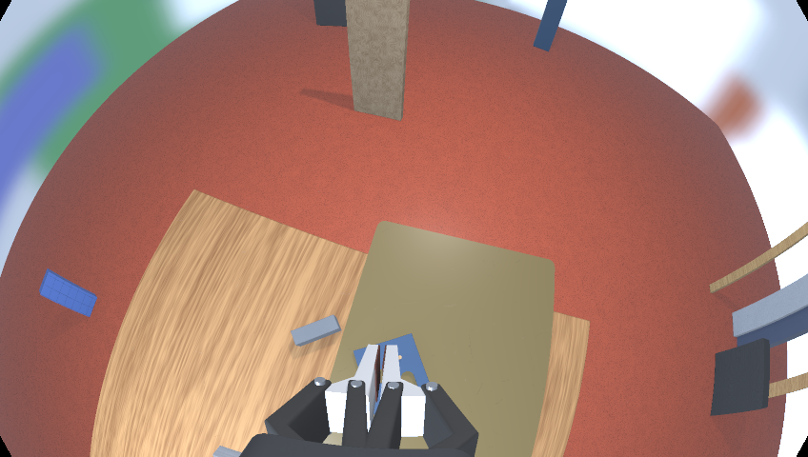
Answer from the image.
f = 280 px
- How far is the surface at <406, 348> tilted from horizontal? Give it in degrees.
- approximately 0 degrees
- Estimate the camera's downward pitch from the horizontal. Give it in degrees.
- approximately 61 degrees
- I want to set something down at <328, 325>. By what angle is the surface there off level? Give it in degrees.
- approximately 1 degree
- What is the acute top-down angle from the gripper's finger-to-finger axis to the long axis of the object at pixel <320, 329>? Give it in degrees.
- approximately 26 degrees
